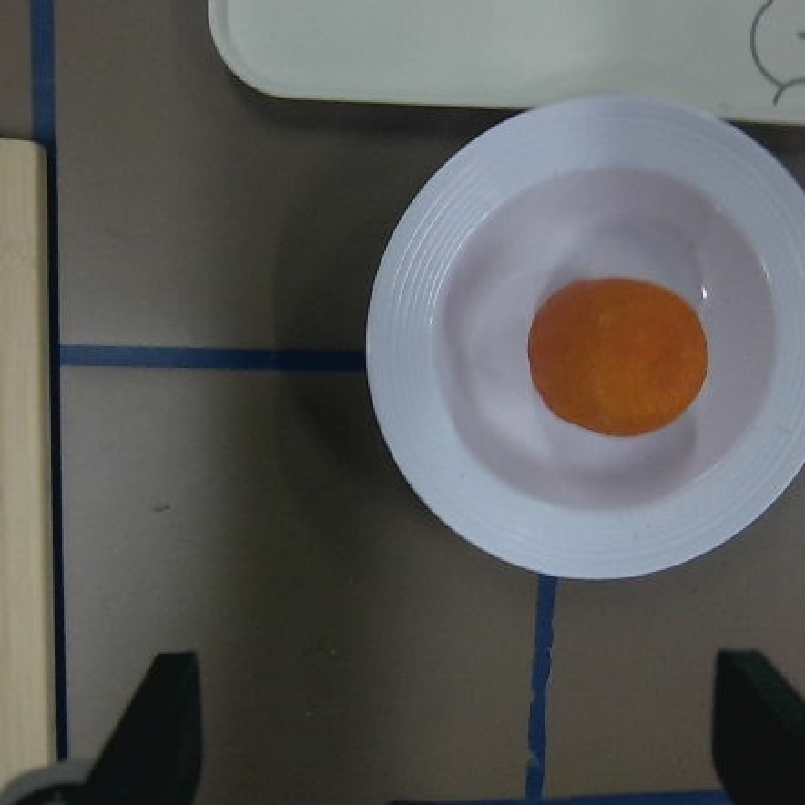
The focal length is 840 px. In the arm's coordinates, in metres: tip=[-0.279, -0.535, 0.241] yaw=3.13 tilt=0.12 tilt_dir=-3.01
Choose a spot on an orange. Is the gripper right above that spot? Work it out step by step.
Orange: at (616, 341)
Where the gripper would land: (350, 442)
Offset right in the image ≈ 0.102 m
Offset up in the image ≈ 0.050 m
Image right, in the arm's axes = (cos(yaw), sin(yaw)) = (cos(3.13), sin(3.13)) = (-1.000, 0.012)
Image up, in the arm's axes = (-sin(yaw), cos(yaw)) = (-0.012, -1.000)
Move = offset right × image right + offset up × image up = 0.102 × (-1.000, 0.012) + 0.050 × (-0.012, -1.000) = (-0.103, -0.049) m
Target = tip + move = (-0.279, -0.535) + (-0.103, -0.049) = (-0.382, -0.584) m
Length of the move = √((-0.103)² + (-0.049)²) = 0.114 m
Lined up (within 0.02 m)? 0.114 ≥ 0.02, so no
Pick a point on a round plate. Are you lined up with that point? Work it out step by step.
Round plate: at (591, 186)
Where the gripper would land: (350, 442)
Offset right in the image ≈ 0.110 m
Offset up in the image ≈ 0.117 m
Image right, in the arm's axes = (cos(yaw), sin(yaw)) = (cos(3.13), sin(3.13)) = (-1.000, 0.012)
Image up, in the arm's axes = (-sin(yaw), cos(yaw)) = (-0.012, -1.000)
Move = offset right × image right + offset up × image up = 0.110 × (-1.000, 0.012) + 0.117 × (-0.012, -1.000) = (-0.111, -0.116) m
Target = tip + move = (-0.279, -0.535) + (-0.111, -0.116) = (-0.390, -0.651) m
Length of the move = √((-0.111)² + (-0.116)²) = 0.161 m
Lined up (within 0.02 m)? 0.161 ≥ 0.02, so no
